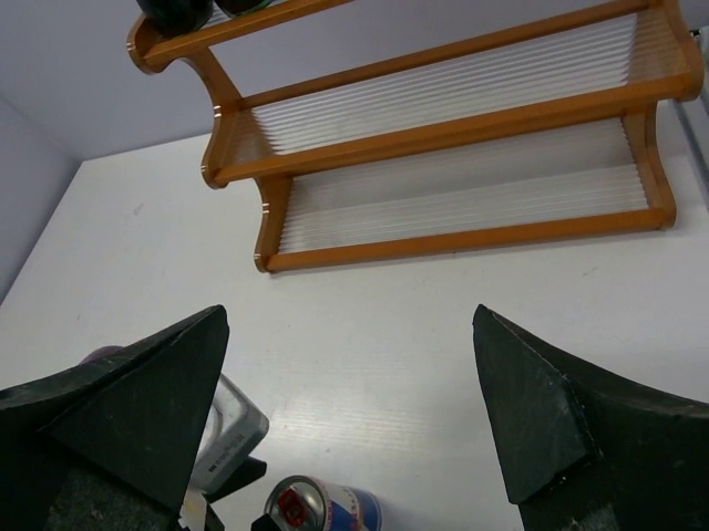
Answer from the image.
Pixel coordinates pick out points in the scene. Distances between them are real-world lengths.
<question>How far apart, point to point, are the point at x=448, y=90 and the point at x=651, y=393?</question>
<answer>Measured in 3D, the distance from the point at x=448, y=90 to the point at x=651, y=393 is 464 millimeters.</answer>
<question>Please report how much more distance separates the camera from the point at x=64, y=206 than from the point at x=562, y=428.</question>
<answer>The depth gap between the point at x=562, y=428 and the farther point at x=64, y=206 is 818 millimeters.</answer>
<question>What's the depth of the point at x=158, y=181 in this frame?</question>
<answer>Along the camera's viewing axis, the point at x=158, y=181 is 825 millimeters out.</answer>
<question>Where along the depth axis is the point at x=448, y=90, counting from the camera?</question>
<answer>Seen from the camera, the point at x=448, y=90 lies at a depth of 486 millimeters.</answer>
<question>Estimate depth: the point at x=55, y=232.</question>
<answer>The depth of the point at x=55, y=232 is 860 millimeters.</answer>
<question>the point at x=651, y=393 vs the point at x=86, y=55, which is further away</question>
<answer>Comparing how far the point at x=651, y=393 and the point at x=86, y=55 are from the camera, the farther is the point at x=86, y=55.</answer>
